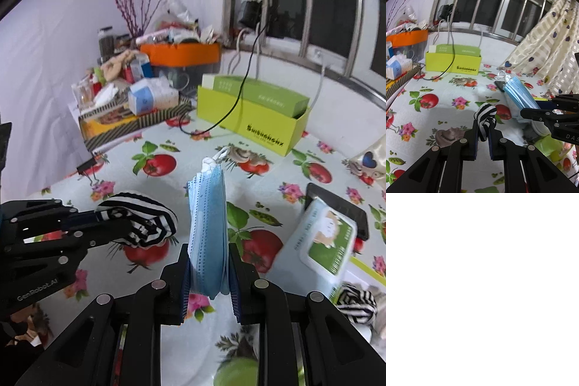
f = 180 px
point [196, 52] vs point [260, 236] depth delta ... 19.8 centimeters
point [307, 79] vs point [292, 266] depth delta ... 19.7 centimeters
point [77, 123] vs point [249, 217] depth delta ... 29.6 centimeters
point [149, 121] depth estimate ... 46.2 centimeters
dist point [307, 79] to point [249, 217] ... 43.0 centimeters
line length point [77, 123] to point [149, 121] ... 35.5 centimeters
